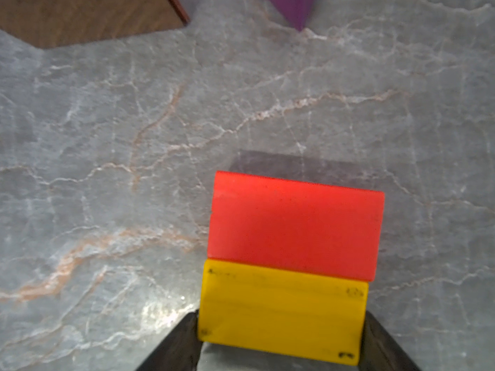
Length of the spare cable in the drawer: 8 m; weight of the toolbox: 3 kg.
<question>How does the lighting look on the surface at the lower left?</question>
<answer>Bright, with a glare spot</answer>
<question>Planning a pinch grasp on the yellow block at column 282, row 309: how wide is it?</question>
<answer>I'd say 2.8 cm.</answer>
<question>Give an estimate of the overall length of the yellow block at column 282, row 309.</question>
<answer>Best guess, 5.7 cm.</answer>
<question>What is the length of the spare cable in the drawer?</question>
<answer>The spare cable in the drawer is 8 m long.</answer>
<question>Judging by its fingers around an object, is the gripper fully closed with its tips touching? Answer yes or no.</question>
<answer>No</answer>
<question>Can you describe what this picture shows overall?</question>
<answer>A red block and a yellow block sit next to each other over a grey, marble-like surface with pale and rusty veins. Dark gripper fingers reach in from the bottom edge around the yellow block. Part of a brown object and the tip of a purple one show at the top.</answer>
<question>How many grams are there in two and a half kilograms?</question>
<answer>There are 2,500 grams in two and a half kilograms.</answer>
